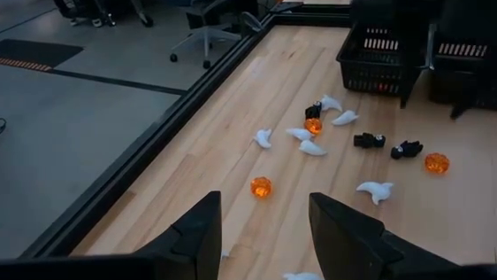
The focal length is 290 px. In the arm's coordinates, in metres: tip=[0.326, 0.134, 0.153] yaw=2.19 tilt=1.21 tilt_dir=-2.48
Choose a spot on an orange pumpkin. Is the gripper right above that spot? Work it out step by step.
Orange pumpkin: at (261, 185)
Going straight down, the gripper lands: below the picture
Error right in the picture ≈ -0.019 m
Error up in the picture ≈ 0.144 m
Picture right, in the arm's axes = (cos(yaw), sin(yaw)) = (cos(2.19), sin(2.19)) = (-0.580, 0.814)
Picture up, in the arm's axes = (-sin(yaw), cos(yaw)) = (-0.814, -0.580)
Move = error right × picture right + error up × picture up = -0.019 × (-0.580, 0.814) + 0.144 × (-0.814, -0.580) = (-0.106, -0.099) m
Target = tip + move = (0.326, 0.134) + (-0.106, -0.099) = (0.220, 0.035) m
Distance to move = √((-0.106)² + (-0.099)²) = 0.145 m
Lined up (within 0.02 m)? 0.145 ≥ 0.02, so no
